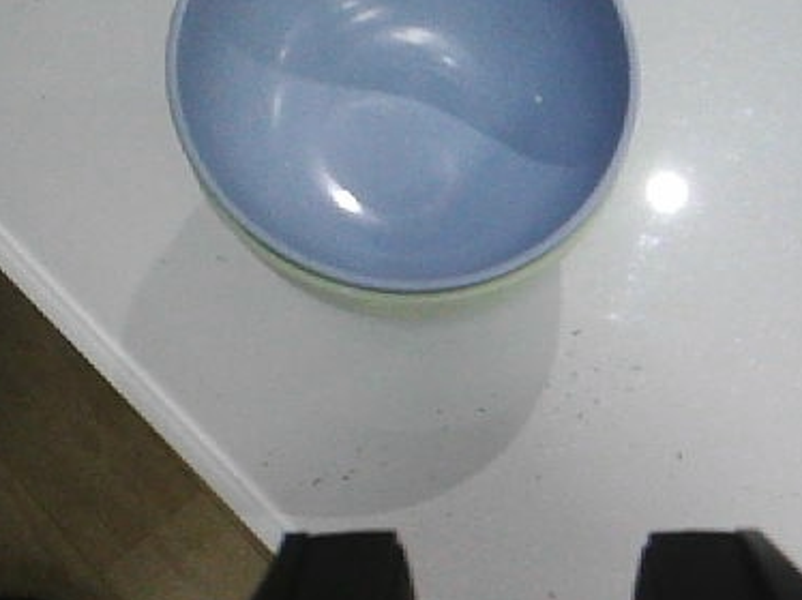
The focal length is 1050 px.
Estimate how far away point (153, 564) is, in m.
1.02
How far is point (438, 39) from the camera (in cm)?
36.2
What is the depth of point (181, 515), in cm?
103.8
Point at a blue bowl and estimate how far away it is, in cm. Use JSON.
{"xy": [402, 61], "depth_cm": 36.1}
